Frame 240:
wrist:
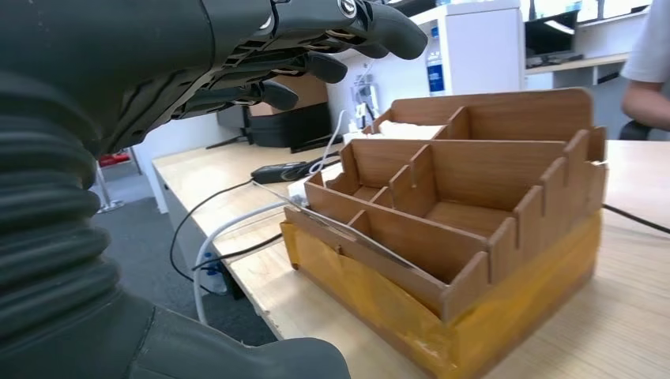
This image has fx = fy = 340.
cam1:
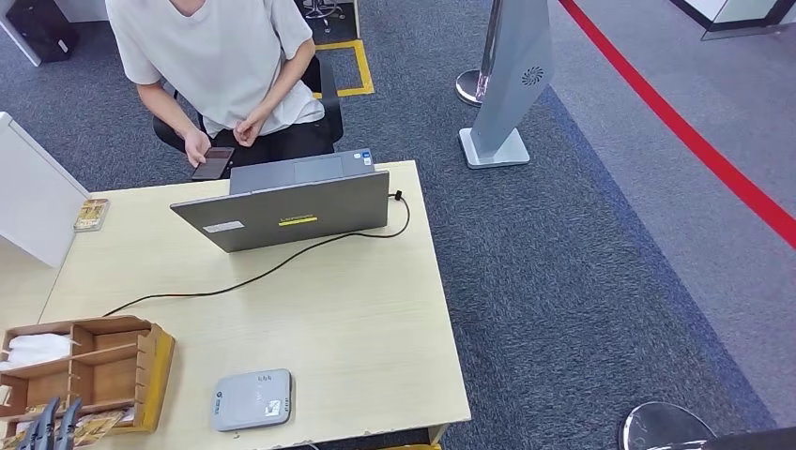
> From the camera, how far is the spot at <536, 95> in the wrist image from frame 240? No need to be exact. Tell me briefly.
Approximately 25 centimetres.
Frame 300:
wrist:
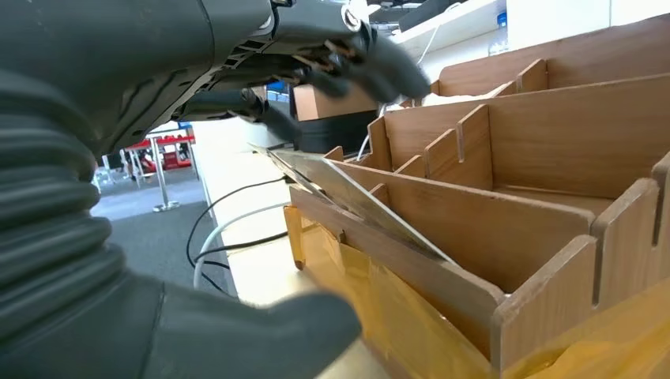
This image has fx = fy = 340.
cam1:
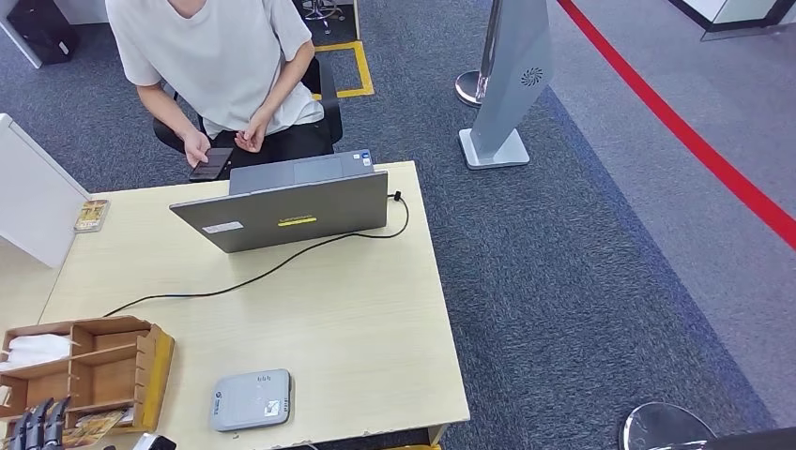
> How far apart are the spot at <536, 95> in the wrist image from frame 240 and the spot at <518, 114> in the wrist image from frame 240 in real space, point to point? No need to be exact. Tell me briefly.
Around 2 centimetres.
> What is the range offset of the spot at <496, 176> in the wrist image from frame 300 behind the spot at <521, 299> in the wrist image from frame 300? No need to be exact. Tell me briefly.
12 centimetres.
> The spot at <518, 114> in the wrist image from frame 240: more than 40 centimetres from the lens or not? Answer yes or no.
no
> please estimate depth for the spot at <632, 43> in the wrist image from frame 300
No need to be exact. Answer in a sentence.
The spot at <632, 43> in the wrist image from frame 300 sits about 17 centimetres away.
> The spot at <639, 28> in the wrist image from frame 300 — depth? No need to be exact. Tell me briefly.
Around 16 centimetres.
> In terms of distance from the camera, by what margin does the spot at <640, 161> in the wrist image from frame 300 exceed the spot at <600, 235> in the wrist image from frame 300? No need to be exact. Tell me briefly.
Approximately 5 centimetres.
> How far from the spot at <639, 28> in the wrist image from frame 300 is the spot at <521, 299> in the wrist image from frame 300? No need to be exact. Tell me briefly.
Around 17 centimetres.
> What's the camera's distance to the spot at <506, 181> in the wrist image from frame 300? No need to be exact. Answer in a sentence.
The camera is 19 centimetres from the spot at <506, 181> in the wrist image from frame 300.
